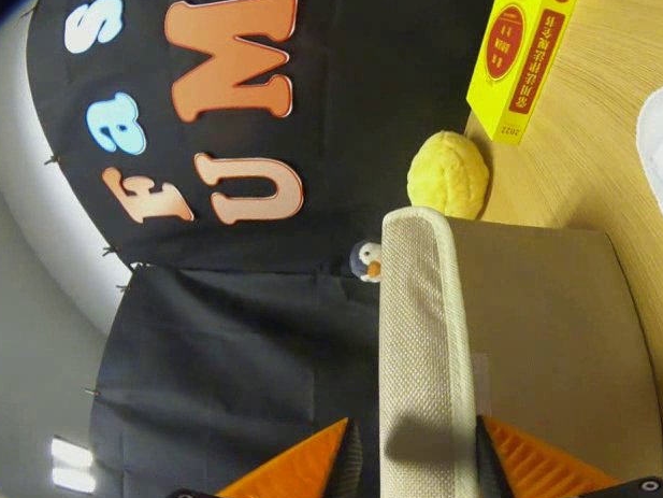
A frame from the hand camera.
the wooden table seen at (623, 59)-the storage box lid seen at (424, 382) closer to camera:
The storage box lid.
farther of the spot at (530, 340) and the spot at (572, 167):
The spot at (572, 167).
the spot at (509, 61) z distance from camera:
33.6 cm.
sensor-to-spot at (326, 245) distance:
118.3 cm.
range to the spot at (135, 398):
104.7 cm.
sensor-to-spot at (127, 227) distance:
120.8 cm.
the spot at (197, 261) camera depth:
134.9 cm.
